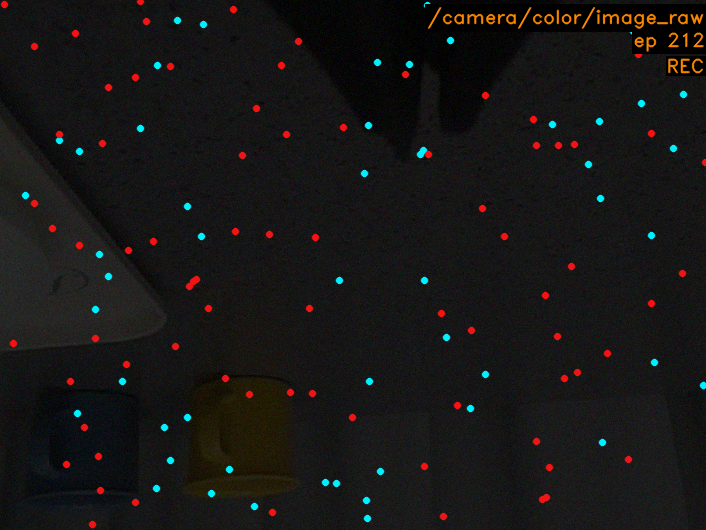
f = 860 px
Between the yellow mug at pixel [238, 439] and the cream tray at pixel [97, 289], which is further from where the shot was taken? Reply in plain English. Of the cream tray at pixel [97, 289] and the yellow mug at pixel [238, 439], the camera is farther from the yellow mug.
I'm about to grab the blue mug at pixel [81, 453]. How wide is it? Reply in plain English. Side to side, the width of the blue mug at pixel [81, 453] is about 2.8 inches.
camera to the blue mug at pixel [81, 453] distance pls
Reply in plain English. In this image, the depth of the blue mug at pixel [81, 453] is roughly 21.5 inches.
